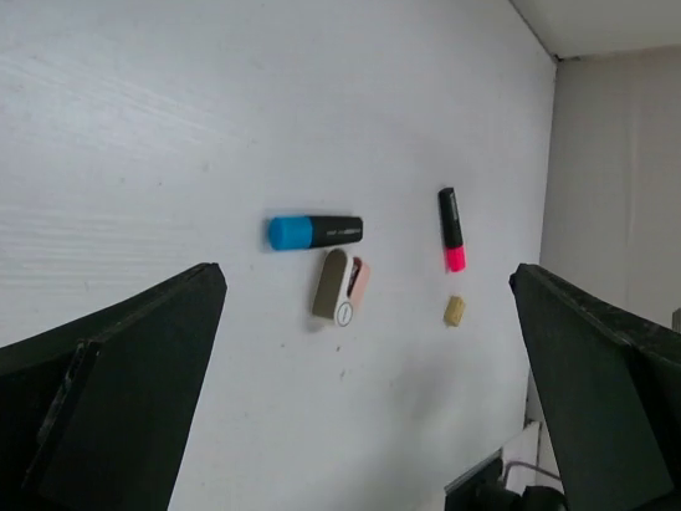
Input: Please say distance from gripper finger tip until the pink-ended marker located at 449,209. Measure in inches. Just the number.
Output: 17.4
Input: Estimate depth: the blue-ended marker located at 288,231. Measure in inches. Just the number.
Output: 14.3
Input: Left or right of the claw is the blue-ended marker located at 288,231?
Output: left
